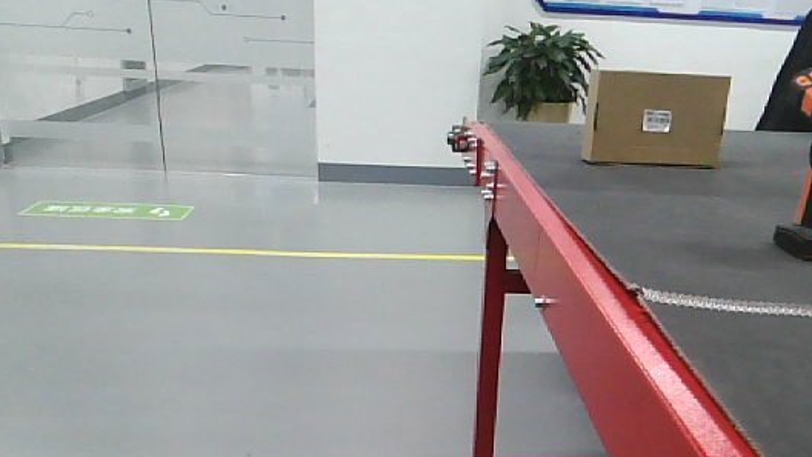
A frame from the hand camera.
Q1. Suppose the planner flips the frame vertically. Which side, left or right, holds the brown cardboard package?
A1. Right.

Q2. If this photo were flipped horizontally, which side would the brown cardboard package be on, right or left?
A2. Left.

